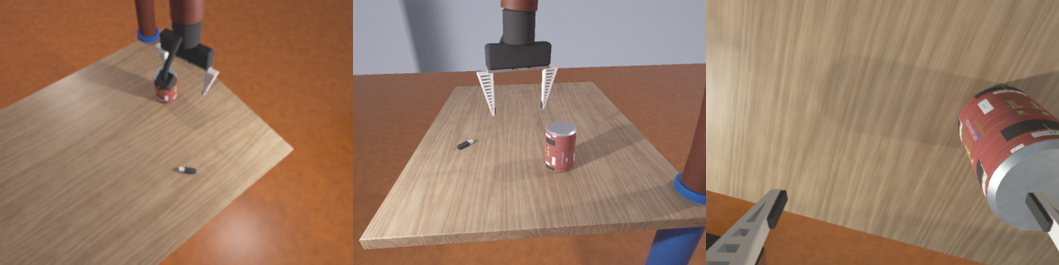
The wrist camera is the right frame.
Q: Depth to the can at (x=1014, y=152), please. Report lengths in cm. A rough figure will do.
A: About 17 cm
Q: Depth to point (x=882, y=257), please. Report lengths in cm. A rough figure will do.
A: About 173 cm
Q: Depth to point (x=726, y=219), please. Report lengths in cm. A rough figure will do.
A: About 164 cm
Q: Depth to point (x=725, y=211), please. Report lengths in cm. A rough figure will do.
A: About 161 cm
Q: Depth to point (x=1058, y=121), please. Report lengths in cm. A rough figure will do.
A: About 19 cm
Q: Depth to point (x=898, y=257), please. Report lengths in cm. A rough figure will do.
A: About 172 cm
